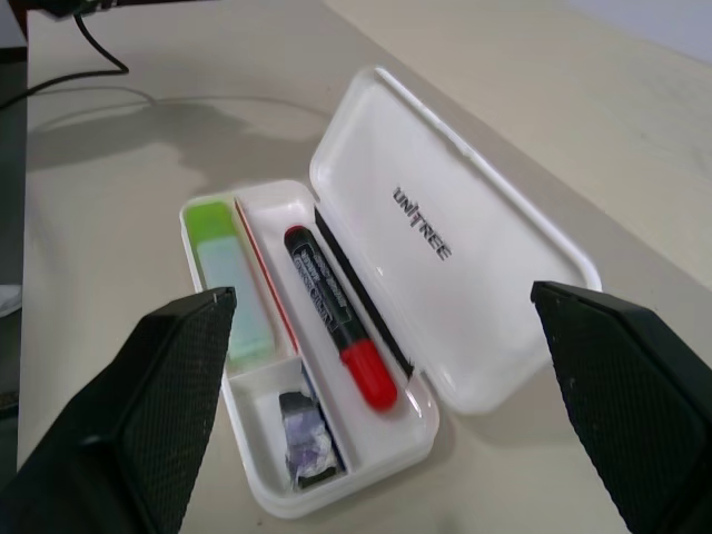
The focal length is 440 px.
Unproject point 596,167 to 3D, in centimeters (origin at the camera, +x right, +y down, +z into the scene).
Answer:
(22.3, -8.9, 39.4)

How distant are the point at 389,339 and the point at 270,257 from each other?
0.099 meters

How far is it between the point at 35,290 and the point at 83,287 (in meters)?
0.028

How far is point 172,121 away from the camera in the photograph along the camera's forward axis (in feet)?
1.295

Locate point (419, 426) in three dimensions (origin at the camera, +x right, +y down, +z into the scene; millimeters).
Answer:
(33, 78, 210)

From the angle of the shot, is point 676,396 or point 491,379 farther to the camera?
point 491,379

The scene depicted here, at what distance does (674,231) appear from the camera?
33.4 centimetres

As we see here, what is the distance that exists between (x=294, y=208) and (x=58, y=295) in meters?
0.158

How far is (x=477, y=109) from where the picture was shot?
45.8cm

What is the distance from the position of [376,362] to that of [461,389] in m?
0.043

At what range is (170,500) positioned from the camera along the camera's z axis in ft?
0.217

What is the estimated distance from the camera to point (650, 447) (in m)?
0.064

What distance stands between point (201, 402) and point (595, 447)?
0.071 m

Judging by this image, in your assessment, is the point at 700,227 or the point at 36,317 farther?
the point at 700,227

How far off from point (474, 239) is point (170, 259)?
189 millimetres

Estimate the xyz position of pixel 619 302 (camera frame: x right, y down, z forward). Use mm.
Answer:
(50, 7, 80)

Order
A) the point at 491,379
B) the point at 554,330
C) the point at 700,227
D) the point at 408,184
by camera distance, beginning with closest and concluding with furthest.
the point at 554,330 → the point at 491,379 → the point at 408,184 → the point at 700,227

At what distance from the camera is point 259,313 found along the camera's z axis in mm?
247

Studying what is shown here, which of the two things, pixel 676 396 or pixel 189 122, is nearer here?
pixel 676 396

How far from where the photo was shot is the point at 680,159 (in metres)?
0.411

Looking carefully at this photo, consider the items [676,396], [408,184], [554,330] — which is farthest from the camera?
[408,184]

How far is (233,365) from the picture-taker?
0.226m

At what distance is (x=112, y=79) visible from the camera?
441 millimetres
